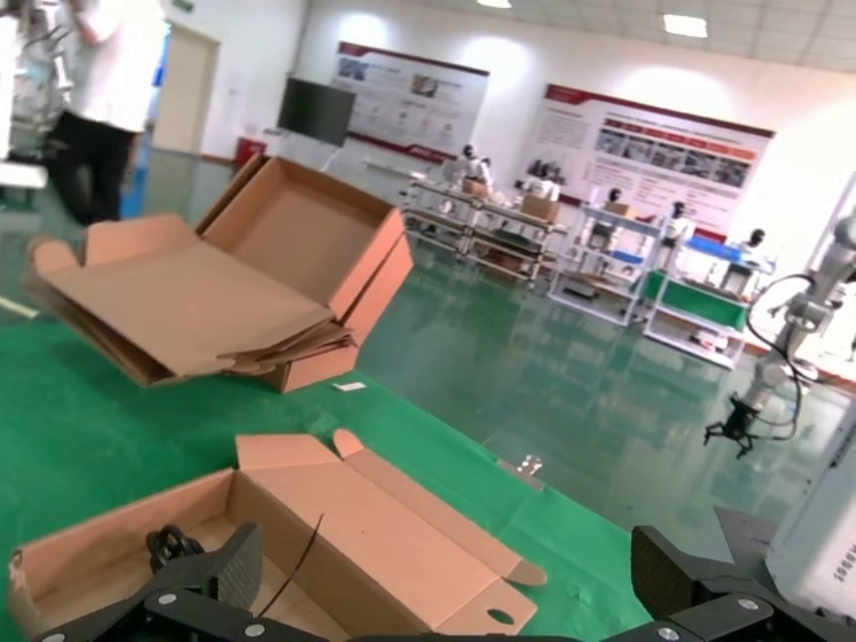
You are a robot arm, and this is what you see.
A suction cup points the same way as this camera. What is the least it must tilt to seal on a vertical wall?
16°
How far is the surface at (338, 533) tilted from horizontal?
18°
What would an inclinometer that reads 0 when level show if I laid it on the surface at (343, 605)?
83°
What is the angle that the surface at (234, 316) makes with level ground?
13°
